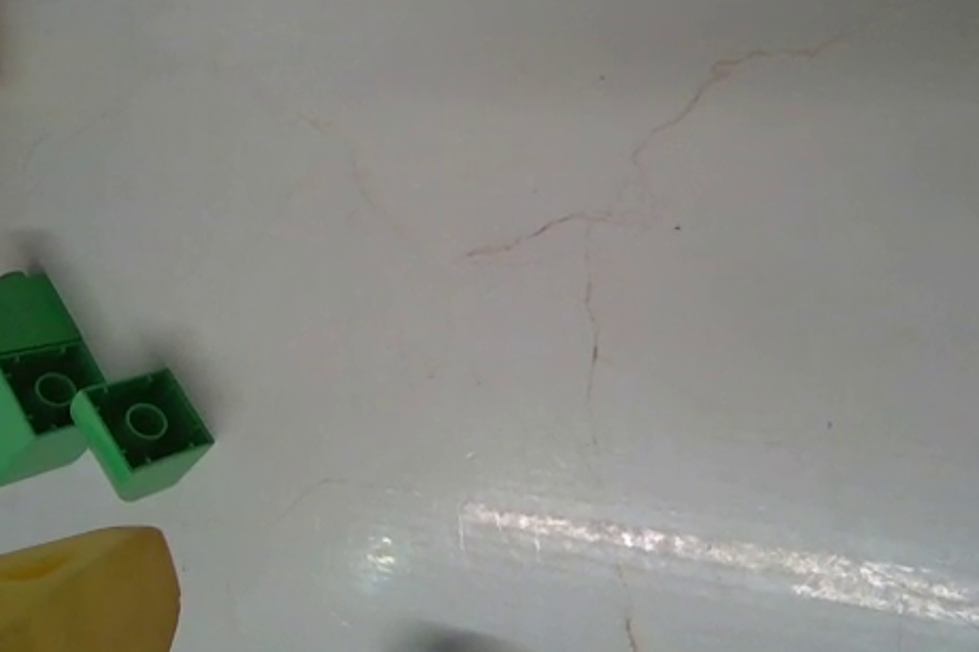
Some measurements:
**Hey, can you tell me if the green curved plastic block seen at (x=147, y=434) is narrower than 1.5 cm?
A. Yes B. No**
B

**Does the green curved plastic block seen at (x=147, y=434) need moving right or left to be centred horizontally in the frame?
A. right B. left**
A

